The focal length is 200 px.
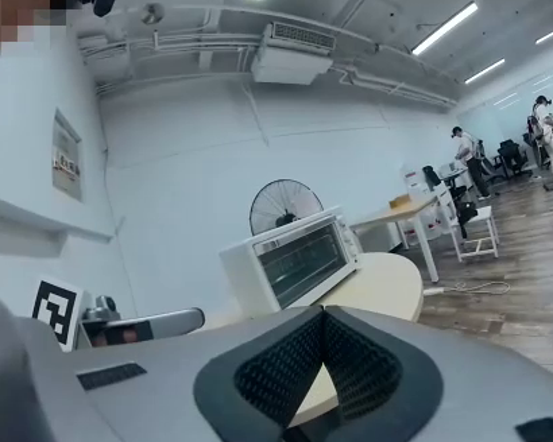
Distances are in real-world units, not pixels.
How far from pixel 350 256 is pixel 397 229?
8.290 feet

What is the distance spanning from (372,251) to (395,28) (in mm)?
3695

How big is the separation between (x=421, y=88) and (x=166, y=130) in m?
4.892

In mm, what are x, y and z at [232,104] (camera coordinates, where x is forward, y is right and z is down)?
(2311, -587, -1401)

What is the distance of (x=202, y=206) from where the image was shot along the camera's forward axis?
2034mm

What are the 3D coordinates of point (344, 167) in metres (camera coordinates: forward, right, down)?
(2.682, 0.941, -0.755)

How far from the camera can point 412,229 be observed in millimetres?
2522

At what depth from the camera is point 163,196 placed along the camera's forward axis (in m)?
1.930

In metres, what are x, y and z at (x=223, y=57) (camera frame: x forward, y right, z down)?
(2.153, -0.772, -2.008)

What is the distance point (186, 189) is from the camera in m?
2.013

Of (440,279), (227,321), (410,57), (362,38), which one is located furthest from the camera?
(410,57)

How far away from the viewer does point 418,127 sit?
11.847ft

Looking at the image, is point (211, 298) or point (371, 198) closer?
point (211, 298)

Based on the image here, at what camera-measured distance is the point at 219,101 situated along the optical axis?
89.01 inches

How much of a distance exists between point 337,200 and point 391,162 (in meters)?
1.466

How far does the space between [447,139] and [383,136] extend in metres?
2.991

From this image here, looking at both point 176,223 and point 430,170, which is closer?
point 176,223

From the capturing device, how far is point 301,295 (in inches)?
23.25

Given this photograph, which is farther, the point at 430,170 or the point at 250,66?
the point at 430,170

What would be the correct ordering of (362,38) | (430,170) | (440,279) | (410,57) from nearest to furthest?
(440,279) < (362,38) < (410,57) < (430,170)

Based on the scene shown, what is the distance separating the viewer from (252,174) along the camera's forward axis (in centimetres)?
225.4

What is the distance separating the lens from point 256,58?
207.6cm

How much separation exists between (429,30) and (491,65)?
2167 mm
